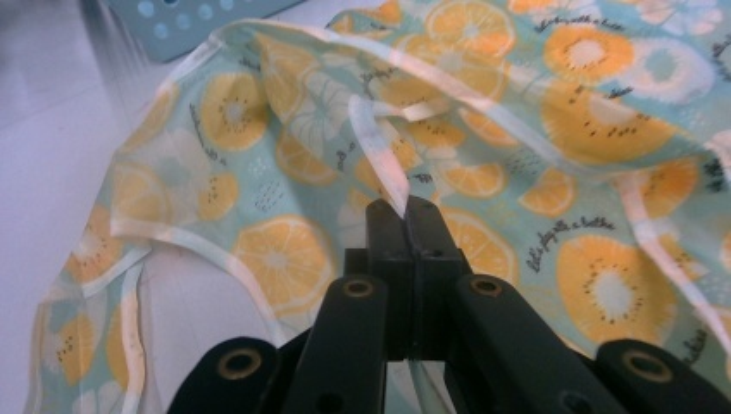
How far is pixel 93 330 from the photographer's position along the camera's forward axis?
163mm

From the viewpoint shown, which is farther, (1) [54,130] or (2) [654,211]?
(1) [54,130]

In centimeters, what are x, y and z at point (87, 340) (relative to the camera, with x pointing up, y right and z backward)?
(-5.8, -11.9, -16.0)

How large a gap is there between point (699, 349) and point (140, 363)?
207mm

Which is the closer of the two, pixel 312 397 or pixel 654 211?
pixel 312 397

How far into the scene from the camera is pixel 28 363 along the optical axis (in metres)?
0.168

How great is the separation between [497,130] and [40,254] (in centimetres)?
23.9

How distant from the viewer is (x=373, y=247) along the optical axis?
0.086m

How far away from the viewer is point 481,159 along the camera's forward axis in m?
0.180

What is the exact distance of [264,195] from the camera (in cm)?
18.8

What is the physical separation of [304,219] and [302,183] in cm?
1.9

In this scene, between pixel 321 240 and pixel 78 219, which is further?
pixel 78 219

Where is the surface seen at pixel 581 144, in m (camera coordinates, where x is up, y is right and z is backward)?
(0.029, 0.100, -0.171)

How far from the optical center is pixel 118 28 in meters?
0.274

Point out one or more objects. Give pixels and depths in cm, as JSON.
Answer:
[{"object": "fabric", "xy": [550, 137], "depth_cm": 17.3}]

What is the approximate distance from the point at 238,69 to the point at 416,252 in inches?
6.10

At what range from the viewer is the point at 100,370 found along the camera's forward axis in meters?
0.154

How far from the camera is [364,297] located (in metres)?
0.071
